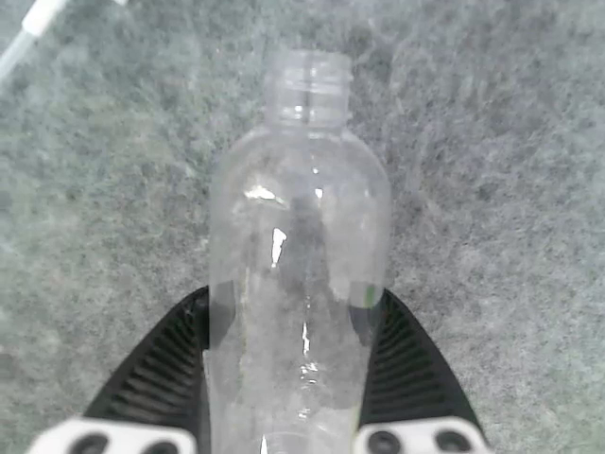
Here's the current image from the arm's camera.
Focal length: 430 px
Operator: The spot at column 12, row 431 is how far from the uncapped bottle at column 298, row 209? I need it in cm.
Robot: 12.4 centimeters
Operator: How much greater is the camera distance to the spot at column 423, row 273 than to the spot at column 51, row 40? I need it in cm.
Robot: 3.3 centimeters
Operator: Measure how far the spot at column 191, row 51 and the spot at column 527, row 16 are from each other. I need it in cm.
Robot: 9.4 centimeters
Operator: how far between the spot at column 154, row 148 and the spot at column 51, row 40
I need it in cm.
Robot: 3.6 centimeters
